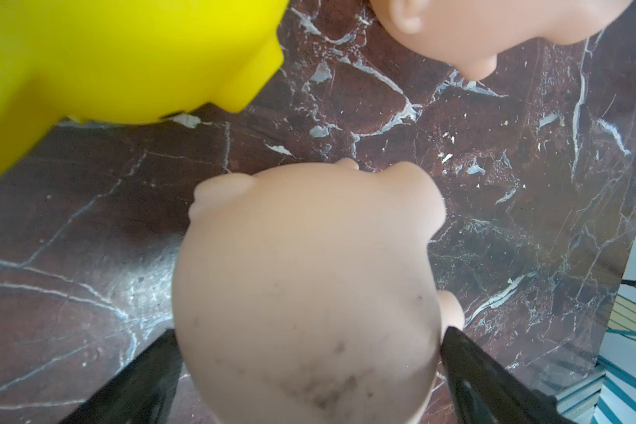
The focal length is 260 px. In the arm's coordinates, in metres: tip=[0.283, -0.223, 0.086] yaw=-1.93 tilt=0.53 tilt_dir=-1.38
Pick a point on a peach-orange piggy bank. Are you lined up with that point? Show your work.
Peach-orange piggy bank: pixel (502, 1)
Going straight down, the gripper lands at: (310, 338)
Error right in the image ≈ 0.079 m
Error up in the image ≈ 0.115 m
Image right, in the arm's axes = (cos(yaw), sin(yaw)) = (cos(-1.93), sin(-1.93)) = (-0.352, -0.936)
Image up, in the arm's axes = (-sin(yaw), cos(yaw)) = (0.936, -0.352)
Move = error right × image right + error up × image up = 0.079 × (-0.352, -0.936) + 0.115 × (0.936, -0.352) = (0.080, -0.114) m
New position = tip + move = (0.283, -0.223) + (0.080, -0.114) = (0.363, -0.337) m
Distance to move = √(0.080² + (-0.114)²) = 0.139 m
Lined up (within 0.02 m)? 0.139 ≥ 0.02, so no
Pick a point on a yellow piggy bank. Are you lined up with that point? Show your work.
Yellow piggy bank: pixel (100, 41)
Going straight down, the gripper lands at: (310, 338)
Error right in the image ≈ -0.049 m
Error up in the image ≈ 0.084 m
Image right, in the arm's axes = (cos(yaw), sin(yaw)) = (cos(-1.93), sin(-1.93)) = (-0.352, -0.936)
Image up, in the arm's axes = (-sin(yaw), cos(yaw)) = (0.936, -0.352)
Move = error right × image right + error up × image up = -0.049 × (-0.352, -0.936) + 0.084 × (0.936, -0.352) = (0.096, 0.016) m
New position = tip + move = (0.283, -0.223) + (0.096, 0.016) = (0.379, -0.207) m
Distance to move = √(0.096² + 0.016²) = 0.097 m
Lined up (within 0.02 m)? 0.097 ≥ 0.02, so no
